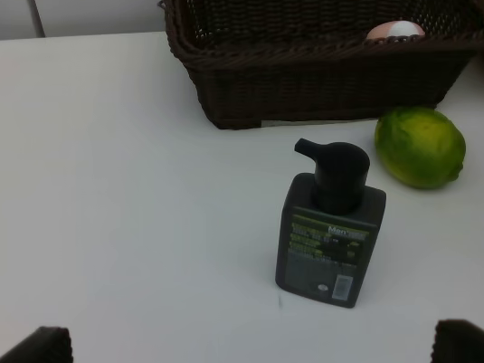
Tell the distance of the fingers tips to the dark basket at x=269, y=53. Answer in centimeters. Roughly is fine.

37

How far forward until the jaws are level with the green citrus in centimeters? Roughly is fine.

34

my fingertips and the dark bottle, less than 11 centimeters apart?

no

What is the lateral distance, with direction, from the gripper tips to the green citrus in centimeters? Roughly is fine. Use signs: + is left.

-15

